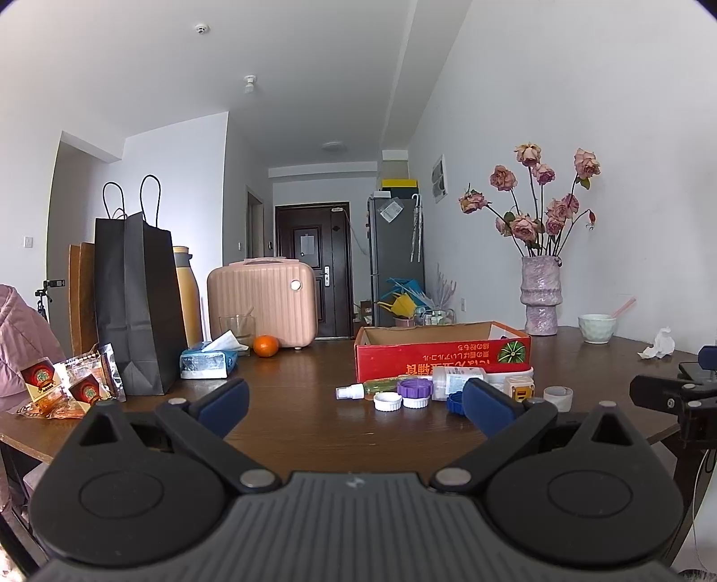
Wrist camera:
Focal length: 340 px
Question: Between the point at (146, 387) and the point at (247, 189), which is at greater depth?
Answer: The point at (247, 189).

Question: Depth estimate for the point at (471, 345), please. Answer in feet.
Answer: 1.8 feet.

Question: What distance separates the point at (328, 227) from the camera, in feet?
Answer: 17.0 feet.

